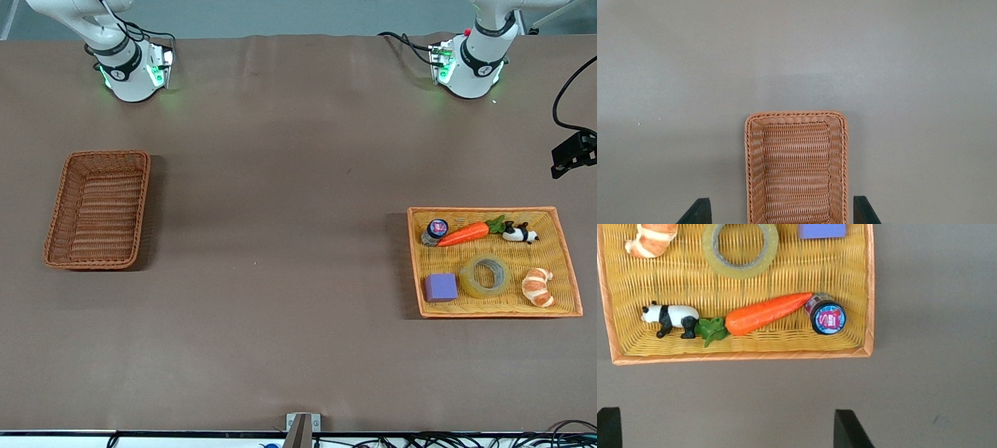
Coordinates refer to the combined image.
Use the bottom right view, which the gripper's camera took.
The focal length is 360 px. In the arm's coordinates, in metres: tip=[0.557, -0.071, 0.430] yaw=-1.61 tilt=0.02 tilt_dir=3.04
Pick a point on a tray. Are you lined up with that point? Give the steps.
Tray: pixel (728, 355)
Where the gripper would land: (744, 302)
Offset right in the image ≈ -0.025 m
Offset up in the image ≈ -0.073 m
Image right, in the arm's axes = (cos(yaw), sin(yaw)) = (cos(-1.61), sin(-1.61)) = (-0.039, -0.999)
Image up, in the arm's axes = (-sin(yaw), cos(yaw)) = (0.999, -0.039)
Move = offset right × image right + offset up × image up = -0.025 × (-0.039, -0.999) + (-0.073) × (0.999, -0.039) = (-0.072, 0.028) m
Goal = tip + move = (0.557, -0.071) + (-0.072, 0.028) = (0.485, -0.043) m
Distance to move = √((-0.072)² + 0.028²) = 0.077 m
Lined up (within 0.02 m)? 0.077 ≥ 0.02, so no
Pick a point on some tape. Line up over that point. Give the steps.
Tape: pixel (709, 242)
Where the gripper would land: (744, 302)
Offset right in the image ≈ -0.049 m
Offset up in the image ≈ 0.097 m
Image right, in the arm's axes = (cos(yaw), sin(yaw)) = (cos(-1.61), sin(-1.61)) = (-0.039, -0.999)
Image up, in the arm's axes = (-sin(yaw), cos(yaw)) = (0.999, -0.039)
Move = offset right × image right + offset up × image up = -0.049 × (-0.039, -0.999) + 0.097 × (0.999, -0.039) = (0.099, 0.045) m
Goal = tip + move = (0.557, -0.071) + (0.099, 0.045) = (0.656, -0.026) m
Distance to move = √(0.099² + 0.045²) = 0.109 m
Lined up to begin with (within 0.02 m)? 0.109 ≥ 0.02, so no
